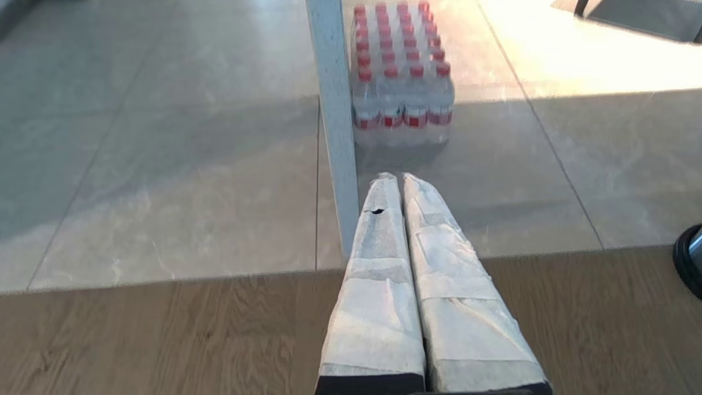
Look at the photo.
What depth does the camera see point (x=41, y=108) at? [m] 1.362 meters.
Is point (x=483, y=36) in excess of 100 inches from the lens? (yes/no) No.
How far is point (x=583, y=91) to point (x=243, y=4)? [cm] 132.9 centimeters.
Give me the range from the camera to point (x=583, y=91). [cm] 126.7 centimeters.
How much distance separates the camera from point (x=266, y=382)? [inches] 29.6 inches.
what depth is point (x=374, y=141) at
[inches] 44.7 inches.
